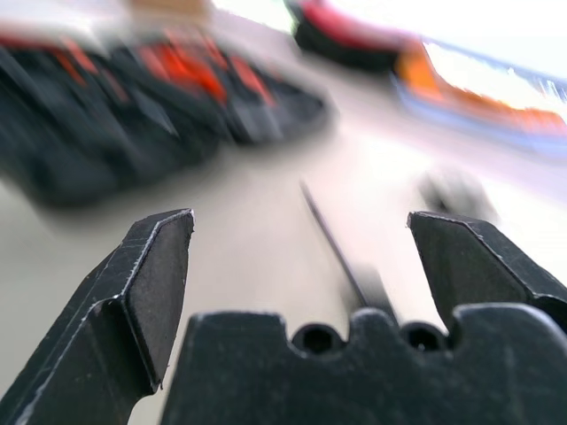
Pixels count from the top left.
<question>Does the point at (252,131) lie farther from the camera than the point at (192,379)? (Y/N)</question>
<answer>Y</answer>
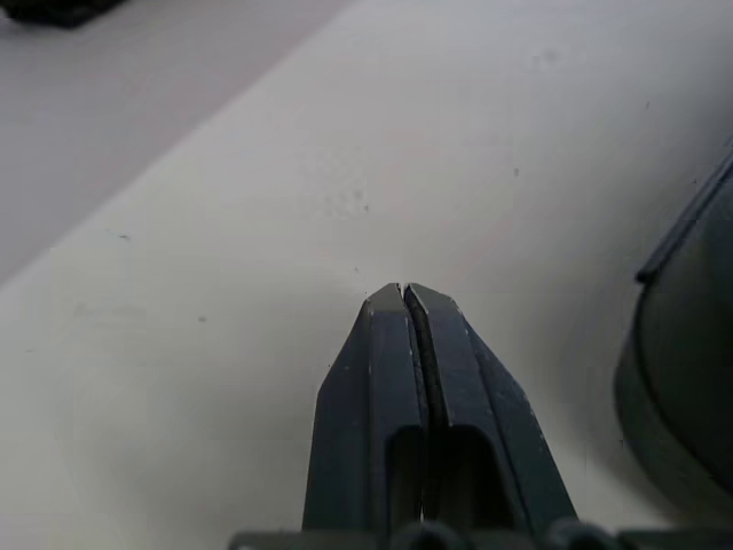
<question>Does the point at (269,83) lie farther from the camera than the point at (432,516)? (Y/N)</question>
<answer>Y</answer>
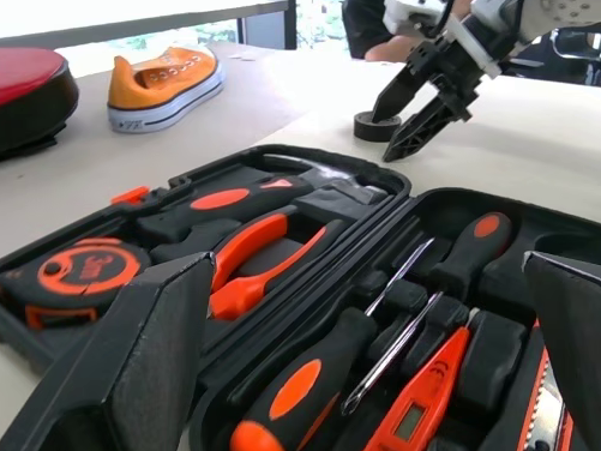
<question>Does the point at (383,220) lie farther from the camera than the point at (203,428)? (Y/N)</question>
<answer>Y</answer>
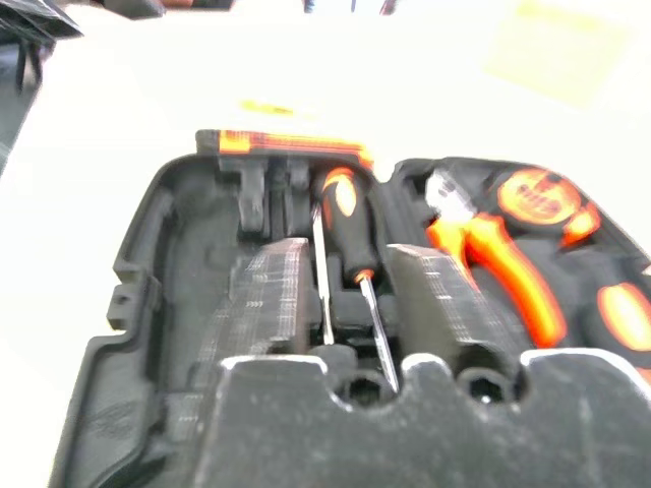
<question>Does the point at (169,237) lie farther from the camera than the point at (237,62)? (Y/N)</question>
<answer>N</answer>
